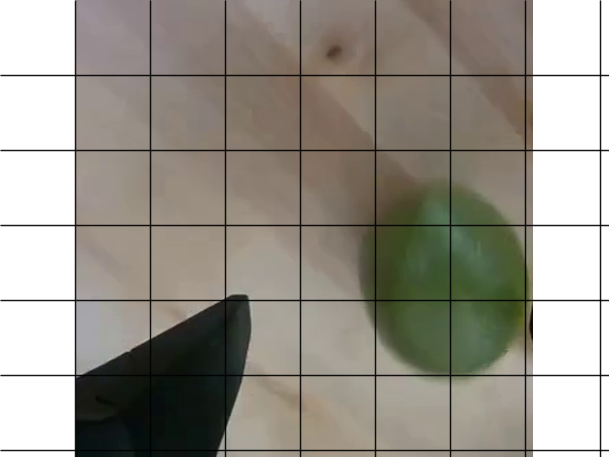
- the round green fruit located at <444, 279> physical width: 6 cm
